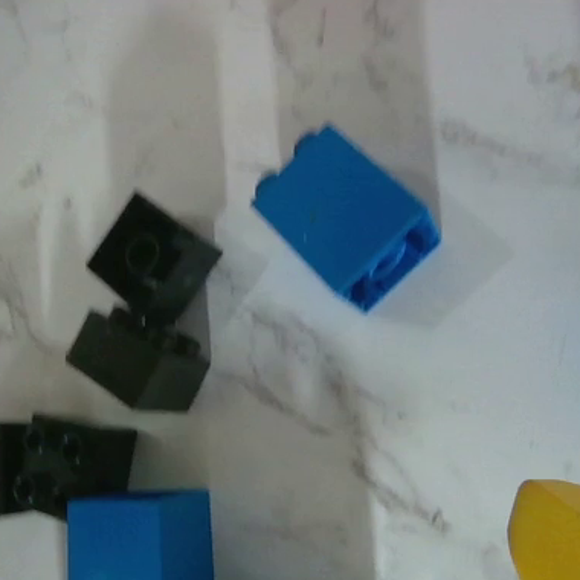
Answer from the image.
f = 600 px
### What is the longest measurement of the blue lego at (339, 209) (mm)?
47

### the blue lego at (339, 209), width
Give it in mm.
30

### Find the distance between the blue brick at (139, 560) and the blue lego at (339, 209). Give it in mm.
109

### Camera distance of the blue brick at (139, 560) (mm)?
163

